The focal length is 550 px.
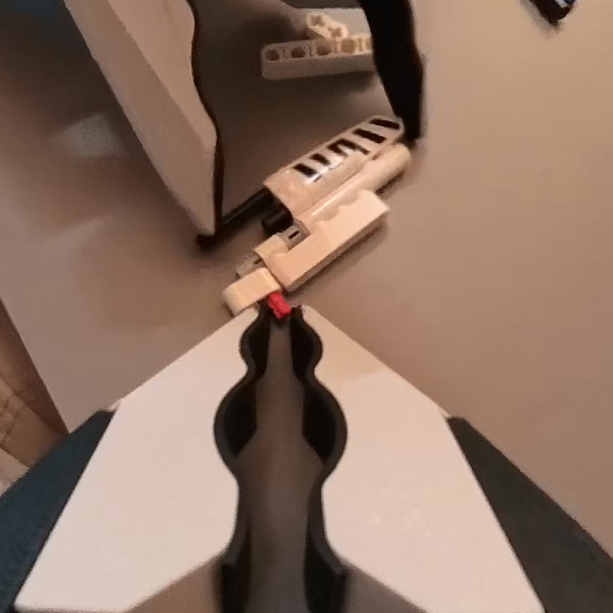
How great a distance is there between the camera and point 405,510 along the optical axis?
75mm

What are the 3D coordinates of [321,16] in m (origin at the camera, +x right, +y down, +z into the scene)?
(0.005, -0.094, 0.192)

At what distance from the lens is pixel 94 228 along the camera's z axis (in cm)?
16.5

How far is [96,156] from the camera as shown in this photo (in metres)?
0.17

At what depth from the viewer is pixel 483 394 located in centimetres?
15.2

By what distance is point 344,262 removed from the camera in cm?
16.4

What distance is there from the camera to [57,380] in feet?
0.48

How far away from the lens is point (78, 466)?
3.12 inches

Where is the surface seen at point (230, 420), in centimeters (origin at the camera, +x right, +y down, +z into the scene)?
(-1.4, 2.1, 9.5)

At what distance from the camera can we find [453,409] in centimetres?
15.0

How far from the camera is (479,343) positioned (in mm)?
157
